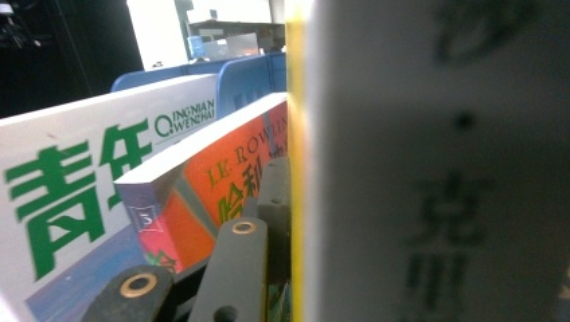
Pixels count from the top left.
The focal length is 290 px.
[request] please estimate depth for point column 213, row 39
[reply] 442.8 cm
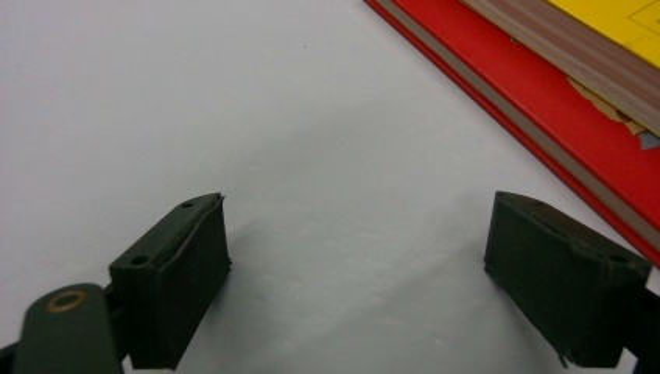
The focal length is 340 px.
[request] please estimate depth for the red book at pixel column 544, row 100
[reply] 11.8 cm
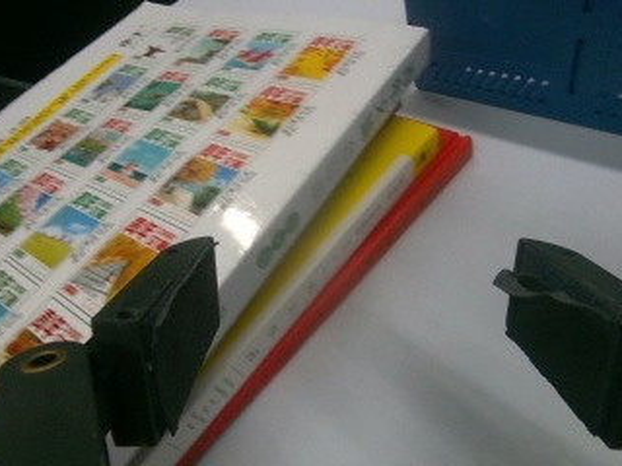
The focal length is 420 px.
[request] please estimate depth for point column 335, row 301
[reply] 16.1 cm
